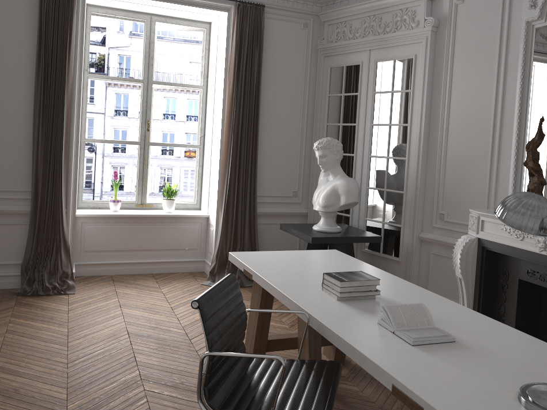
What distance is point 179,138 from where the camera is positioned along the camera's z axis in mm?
9004

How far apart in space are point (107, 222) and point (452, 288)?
366 cm

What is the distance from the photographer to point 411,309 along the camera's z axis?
243cm

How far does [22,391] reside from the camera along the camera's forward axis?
315 centimetres

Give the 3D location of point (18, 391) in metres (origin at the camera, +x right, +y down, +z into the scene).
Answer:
(-1.52, 1.11, 3.15)

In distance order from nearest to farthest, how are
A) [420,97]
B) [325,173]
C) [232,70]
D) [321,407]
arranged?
1. [321,407]
2. [420,97]
3. [325,173]
4. [232,70]

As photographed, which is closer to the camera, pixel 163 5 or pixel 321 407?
pixel 321 407

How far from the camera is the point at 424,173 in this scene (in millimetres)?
4858

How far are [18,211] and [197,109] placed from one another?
14.8ft

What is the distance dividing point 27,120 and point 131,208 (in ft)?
5.26

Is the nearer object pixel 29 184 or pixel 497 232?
pixel 497 232

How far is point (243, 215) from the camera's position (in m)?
5.75

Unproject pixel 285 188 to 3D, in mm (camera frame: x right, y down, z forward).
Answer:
(148, -194, 6073)

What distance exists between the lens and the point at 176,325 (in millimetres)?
4379

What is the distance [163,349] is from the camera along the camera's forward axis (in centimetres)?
388

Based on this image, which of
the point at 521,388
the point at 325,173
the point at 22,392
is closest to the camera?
the point at 521,388

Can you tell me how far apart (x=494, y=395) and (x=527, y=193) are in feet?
2.35

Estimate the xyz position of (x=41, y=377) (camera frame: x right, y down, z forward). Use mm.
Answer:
(-1470, 1090, 3334)

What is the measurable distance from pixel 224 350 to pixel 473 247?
250 cm

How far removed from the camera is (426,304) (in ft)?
9.23

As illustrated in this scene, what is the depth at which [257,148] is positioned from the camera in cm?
572

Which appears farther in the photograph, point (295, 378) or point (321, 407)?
point (295, 378)

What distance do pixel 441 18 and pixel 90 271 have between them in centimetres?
449
